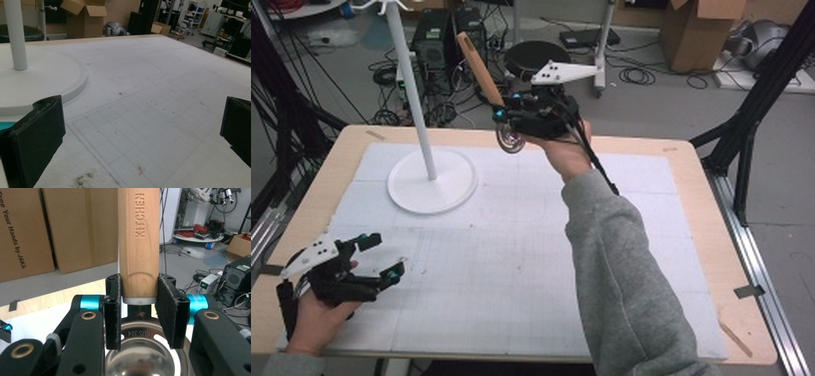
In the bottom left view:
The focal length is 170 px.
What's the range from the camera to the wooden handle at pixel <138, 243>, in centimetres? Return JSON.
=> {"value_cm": 9.9}
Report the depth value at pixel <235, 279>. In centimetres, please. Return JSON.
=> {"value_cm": 139.8}
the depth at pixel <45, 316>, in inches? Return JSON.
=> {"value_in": 18.8}
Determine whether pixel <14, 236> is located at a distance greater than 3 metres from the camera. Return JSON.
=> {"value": false}
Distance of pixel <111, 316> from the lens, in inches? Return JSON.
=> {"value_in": 3.0}
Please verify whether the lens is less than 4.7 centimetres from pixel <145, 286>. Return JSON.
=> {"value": false}
